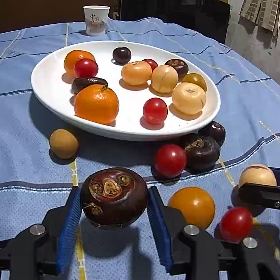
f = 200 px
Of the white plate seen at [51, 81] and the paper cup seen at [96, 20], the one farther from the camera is the paper cup.
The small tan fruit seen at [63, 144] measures 1.1 inches across.
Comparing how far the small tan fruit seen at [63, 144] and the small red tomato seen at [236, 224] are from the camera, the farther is the small tan fruit.
